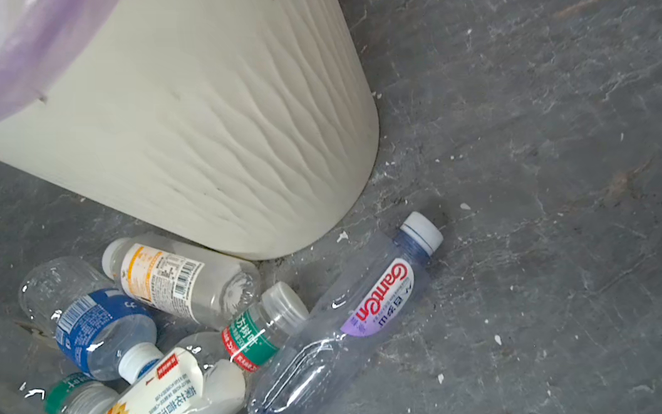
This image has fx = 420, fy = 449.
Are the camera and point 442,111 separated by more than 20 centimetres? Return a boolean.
True

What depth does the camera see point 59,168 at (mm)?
243 millimetres.

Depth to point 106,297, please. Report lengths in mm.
400 millimetres.

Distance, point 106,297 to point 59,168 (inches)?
7.5 inches.

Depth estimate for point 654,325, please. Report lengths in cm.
25.5 centimetres.

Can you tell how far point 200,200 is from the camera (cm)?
28.7 centimetres.

